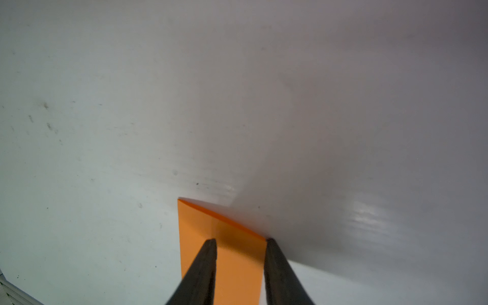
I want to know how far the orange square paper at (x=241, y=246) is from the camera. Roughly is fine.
10 centimetres
